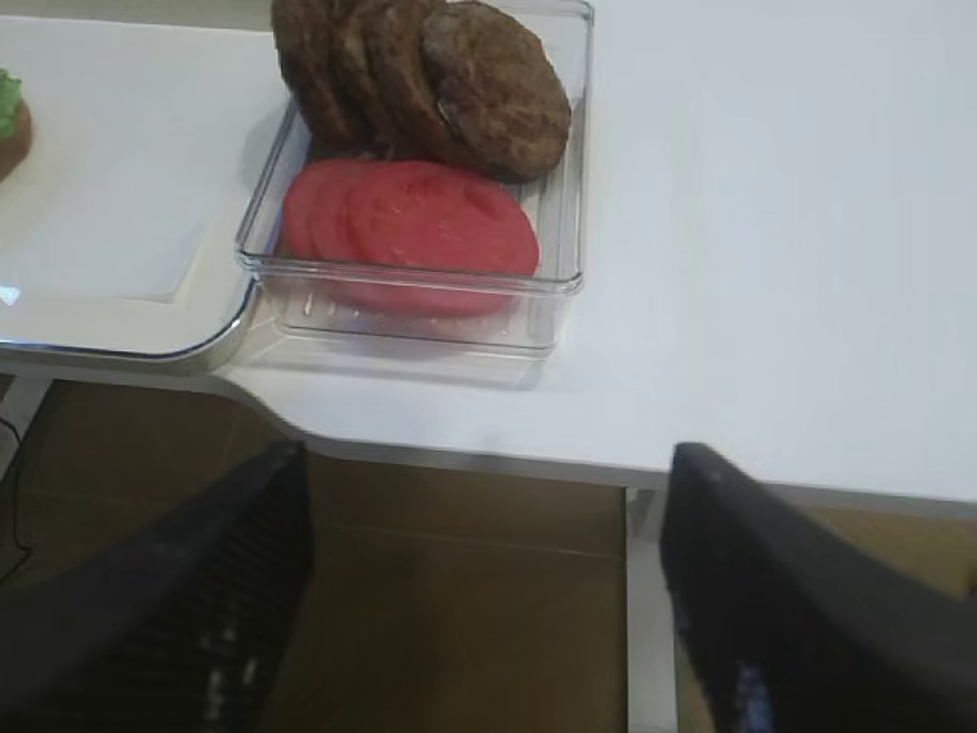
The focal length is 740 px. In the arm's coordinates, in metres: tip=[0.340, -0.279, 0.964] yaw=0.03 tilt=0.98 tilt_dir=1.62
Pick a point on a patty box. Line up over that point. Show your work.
Patty box: pixel (412, 329)
Going straight down, the gripper lands at: (500, 677)
Offset right in the picture ≈ -0.037 m
Offset up in the picture ≈ 0.136 m
Picture right, in the arm's axes = (cos(yaw), sin(yaw)) = (cos(0.03), sin(0.03)) = (1.000, 0.030)
Picture up, in the arm's axes = (-sin(yaw), cos(yaw)) = (-0.030, 1.000)
Move = offset right · picture right + offset up · picture up = -0.037 · (1.000, 0.030) + 0.136 · (-0.030, 1.000) = (-0.041, 0.135) m
New position = tip + move = (0.340, -0.279) + (-0.041, 0.135) = (0.299, -0.144) m
Distance to move = √((-0.041)² + 0.135²) = 0.141 m
Already lined up (within 0.02 m)? 0.141 ≥ 0.02, so no
